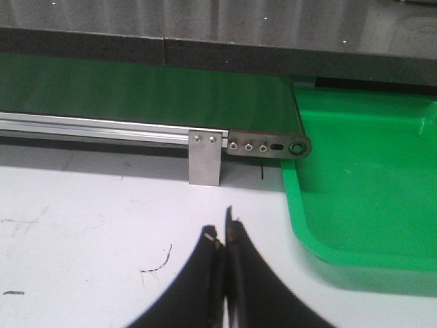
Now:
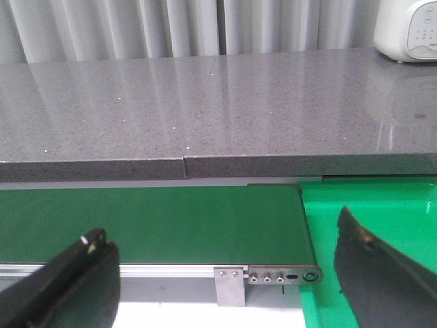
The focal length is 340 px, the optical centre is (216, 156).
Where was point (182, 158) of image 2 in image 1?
[163, 39]
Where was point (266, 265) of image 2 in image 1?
[249, 130]
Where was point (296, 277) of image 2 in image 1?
[282, 147]
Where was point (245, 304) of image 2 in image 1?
[220, 184]
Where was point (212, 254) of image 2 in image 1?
[188, 119]
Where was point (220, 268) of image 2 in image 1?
[197, 131]
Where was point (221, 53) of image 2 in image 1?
out of view
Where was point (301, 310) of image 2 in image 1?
[283, 193]
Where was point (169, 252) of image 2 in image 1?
[138, 114]
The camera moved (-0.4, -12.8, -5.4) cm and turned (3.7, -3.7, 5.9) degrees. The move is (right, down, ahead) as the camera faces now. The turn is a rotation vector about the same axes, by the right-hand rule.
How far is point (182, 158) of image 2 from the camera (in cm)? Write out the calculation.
In image 1: (163, 39)
Lens distortion: small
Corrected for the turn = (163, 39) rotated by (-3.7, 3.7, -5.9) degrees = (176, 69)
Parallax in y = 69 - 158 = -89 px
Pixels from centre = 69 - 156 = -87 px
Depth = (focal length × move down - pixels from centre × move ahead) / parallax = (340 × (-12.8) - (-87) × (-5.4)) / (-89) = (-4352 - 469.8) / (-89) = -4821.8 / (-89) = 54.2 cm
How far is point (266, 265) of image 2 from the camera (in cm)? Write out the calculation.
In image 1: (249, 130)
Lens distortion: small
Corrected for the turn = (249, 130) rotated by (-3.7, 3.7, -5.9) degrees = (269, 147)
Parallax in y = 147 - 265 = -118 px
Pixels from centre = 147 - 156 = -9 px
Depth = (focal length × move down - pixels from centre × move ahead) / parallax = (340 × (-12.8) - (-9) × (-5.4)) / (-118) = (-4352 - 48.6) / (-118) = -4400.6 / (-118) = 37.3 cm
